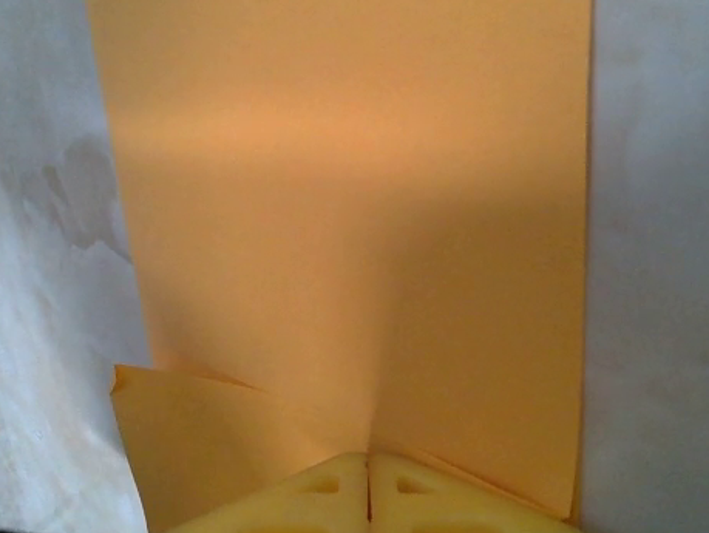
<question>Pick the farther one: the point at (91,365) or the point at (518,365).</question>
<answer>point at (91,365)</answer>
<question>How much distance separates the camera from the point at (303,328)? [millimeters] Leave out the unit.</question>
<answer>96</answer>
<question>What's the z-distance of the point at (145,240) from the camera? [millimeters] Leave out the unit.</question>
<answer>126</answer>
